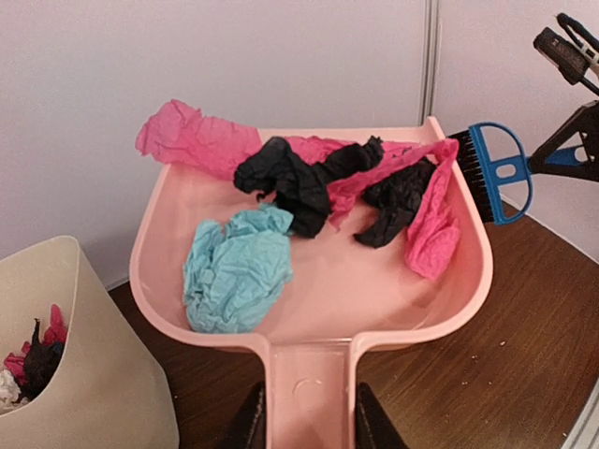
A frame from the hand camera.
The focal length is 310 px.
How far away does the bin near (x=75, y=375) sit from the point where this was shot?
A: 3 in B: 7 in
B: 7 in

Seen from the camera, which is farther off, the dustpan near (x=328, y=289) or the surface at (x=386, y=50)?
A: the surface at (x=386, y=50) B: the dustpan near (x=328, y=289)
A: the surface at (x=386, y=50)

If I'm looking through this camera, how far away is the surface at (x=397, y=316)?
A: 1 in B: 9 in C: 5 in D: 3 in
C: 5 in

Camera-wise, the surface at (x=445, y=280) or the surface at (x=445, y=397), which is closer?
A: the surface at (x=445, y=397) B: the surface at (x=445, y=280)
B: the surface at (x=445, y=280)

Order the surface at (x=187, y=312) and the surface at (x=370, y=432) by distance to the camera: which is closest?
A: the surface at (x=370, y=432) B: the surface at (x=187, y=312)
A: the surface at (x=370, y=432)

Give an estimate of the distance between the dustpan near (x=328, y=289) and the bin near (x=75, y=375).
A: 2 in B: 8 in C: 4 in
B: 8 in

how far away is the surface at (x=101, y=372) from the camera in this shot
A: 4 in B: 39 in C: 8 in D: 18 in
C: 8 in

